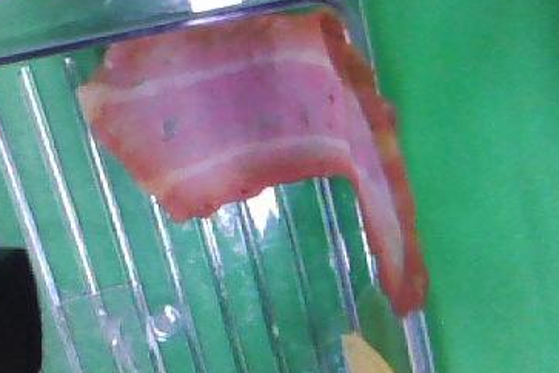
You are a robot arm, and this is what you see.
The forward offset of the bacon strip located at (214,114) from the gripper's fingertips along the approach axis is 0.073m.
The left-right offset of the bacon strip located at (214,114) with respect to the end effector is 0.031m to the left.
